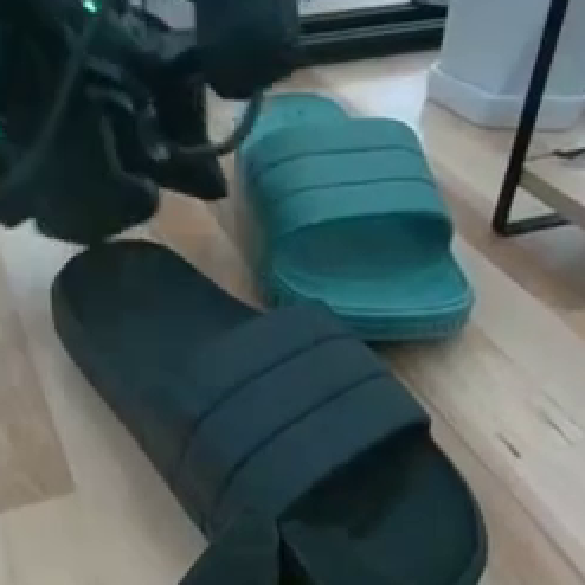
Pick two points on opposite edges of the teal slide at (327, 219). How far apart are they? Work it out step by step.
Actual size ≈ 9.8 cm
Endpoints: (250, 227), (443, 208)
Size in the image = √((443 − 250)² + (227 − 208)²) = 194 px
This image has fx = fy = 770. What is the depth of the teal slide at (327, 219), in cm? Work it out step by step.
Distance = focal length × actual size ÷ size in the image = 770 × 9.8 ÷ 194 = 38.9 cm
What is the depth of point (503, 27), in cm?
53.4
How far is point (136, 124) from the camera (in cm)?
31.5
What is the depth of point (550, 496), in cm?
31.3
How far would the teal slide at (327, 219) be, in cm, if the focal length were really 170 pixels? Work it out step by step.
Distance = focal length × actual size ÷ size in the image = 170 × 9.8 ÷ 194 = 8.6 cm
